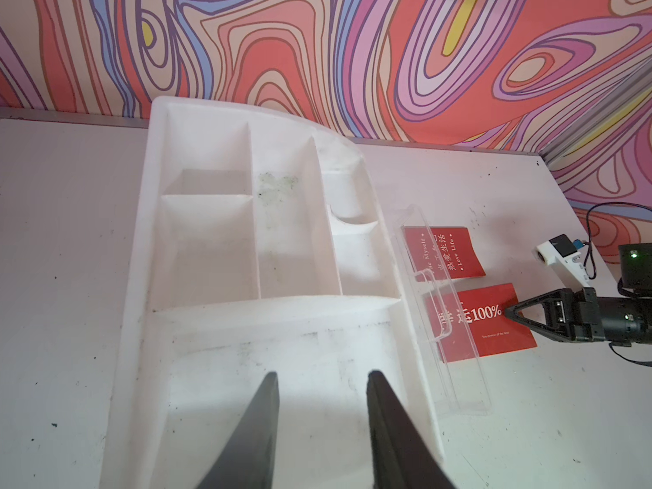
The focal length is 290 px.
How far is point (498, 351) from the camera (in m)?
0.46
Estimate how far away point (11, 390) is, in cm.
30.1
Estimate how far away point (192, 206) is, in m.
0.18
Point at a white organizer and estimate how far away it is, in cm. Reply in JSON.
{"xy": [248, 323], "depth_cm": 19.0}
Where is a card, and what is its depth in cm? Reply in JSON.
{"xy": [500, 335], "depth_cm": 47.1}
